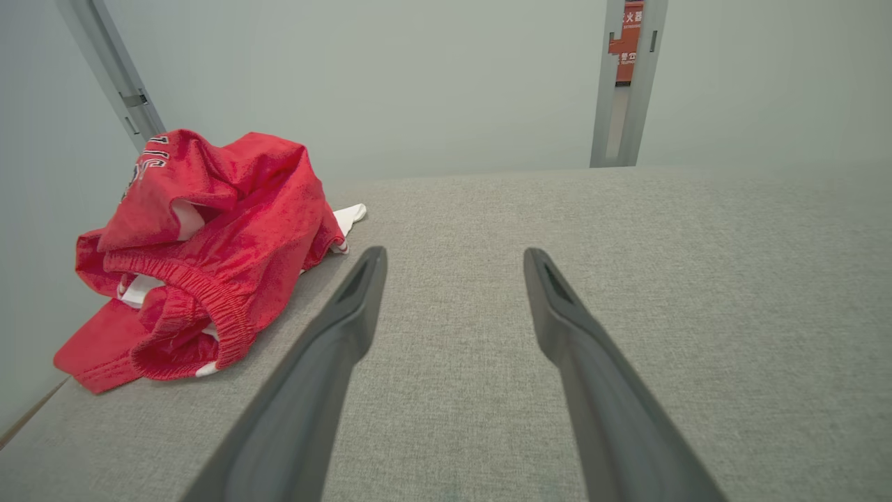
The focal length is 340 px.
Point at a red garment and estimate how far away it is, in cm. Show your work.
Pixel: (202, 252)
Edge pixels: (121, 200), (259, 332)
Apparent size = √((259 - 121)² + (332 - 200)²) = 191 px
Physical size ≈ 13.4 cm
Distance = focal length × physical size / apparent size = 340 × 13.4 / 191 = 23.9 cm
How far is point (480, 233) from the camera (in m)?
0.32
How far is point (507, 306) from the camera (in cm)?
24.4
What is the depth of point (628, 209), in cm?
32.8
